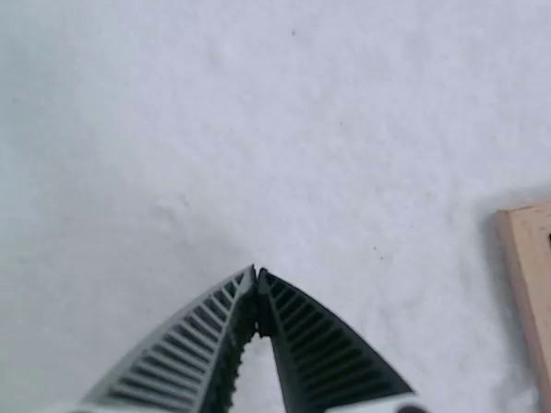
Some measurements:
Looking at this photo, what's the depth of the point at x=17, y=350 in mm? Format: JSON
=> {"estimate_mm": 142}
Is the point at x=140, y=388 or the point at x=79, y=86 the nearer one? Format: JSON
=> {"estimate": "point at x=140, y=388"}
What distance is the point at x=312, y=337 from the camera at in mm? Format: JSON
=> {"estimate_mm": 100}
Checking: how far is the point at x=201, y=44 from my camera right now in mm? Format: JSON
=> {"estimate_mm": 129}
